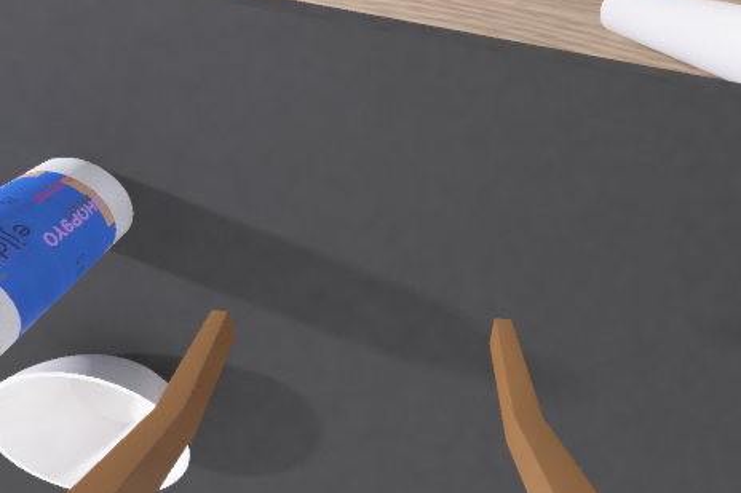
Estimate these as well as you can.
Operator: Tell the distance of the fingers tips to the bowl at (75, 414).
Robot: 29.3cm
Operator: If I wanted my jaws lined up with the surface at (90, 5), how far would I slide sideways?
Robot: 11.9cm left
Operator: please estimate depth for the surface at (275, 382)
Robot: 29.0cm
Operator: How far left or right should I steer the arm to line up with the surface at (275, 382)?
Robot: 7.5cm left
